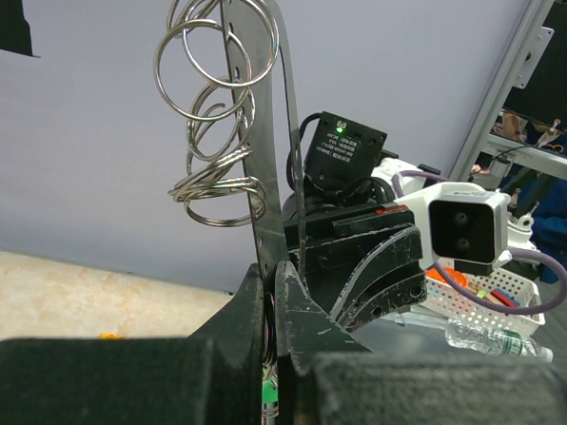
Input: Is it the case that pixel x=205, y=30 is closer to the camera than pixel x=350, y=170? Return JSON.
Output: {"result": false}
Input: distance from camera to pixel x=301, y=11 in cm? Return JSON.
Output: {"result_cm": 67.5}
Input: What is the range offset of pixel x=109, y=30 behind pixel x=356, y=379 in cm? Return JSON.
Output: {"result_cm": 64.8}
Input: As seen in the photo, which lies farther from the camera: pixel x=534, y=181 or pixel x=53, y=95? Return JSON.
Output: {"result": "pixel x=534, y=181"}
